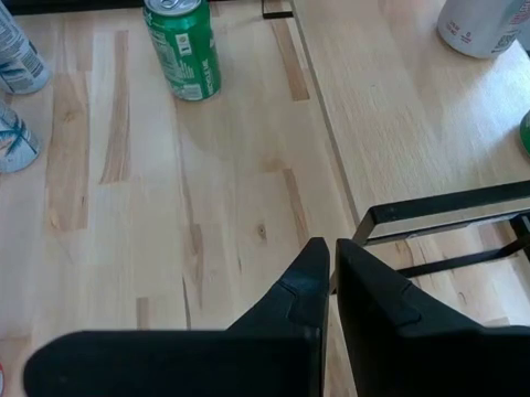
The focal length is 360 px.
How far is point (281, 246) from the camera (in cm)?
36.8
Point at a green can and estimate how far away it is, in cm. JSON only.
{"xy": [178, 18], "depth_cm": 33.6}
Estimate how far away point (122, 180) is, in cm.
38.6
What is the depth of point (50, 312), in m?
0.322
